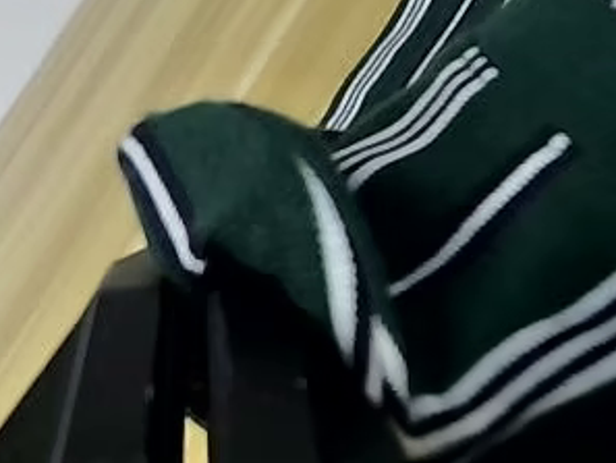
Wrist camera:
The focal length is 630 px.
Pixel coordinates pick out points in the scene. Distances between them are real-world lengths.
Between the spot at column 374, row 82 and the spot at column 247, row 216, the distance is 0.18 m.
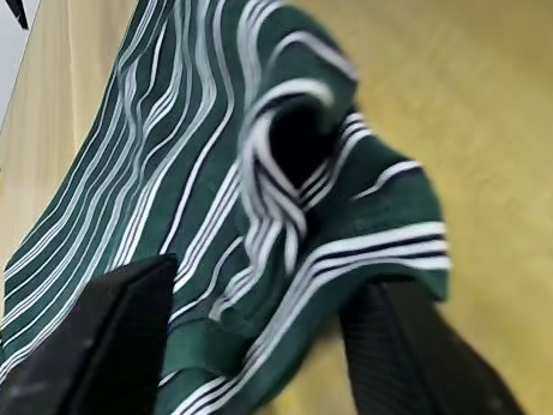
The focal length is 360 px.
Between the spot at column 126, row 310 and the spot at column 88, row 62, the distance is 0.38 m.
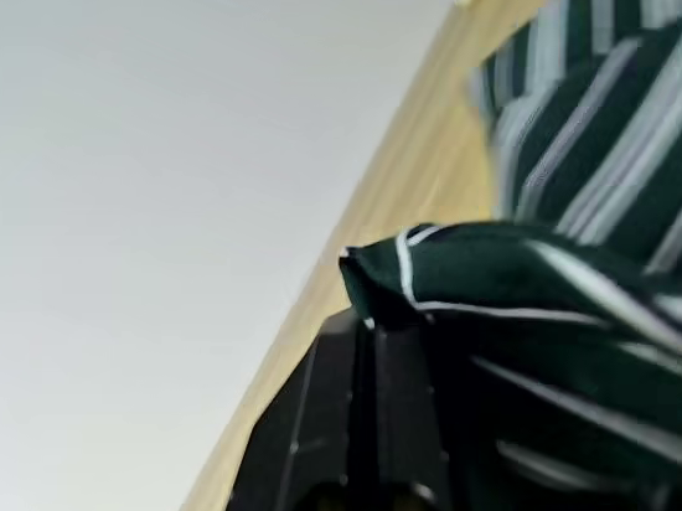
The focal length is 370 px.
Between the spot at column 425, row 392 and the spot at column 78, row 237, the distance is 0.57 m.
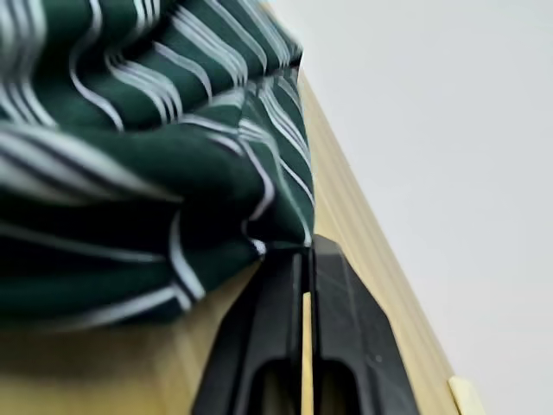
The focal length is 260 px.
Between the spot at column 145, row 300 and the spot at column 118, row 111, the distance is 0.06 m.
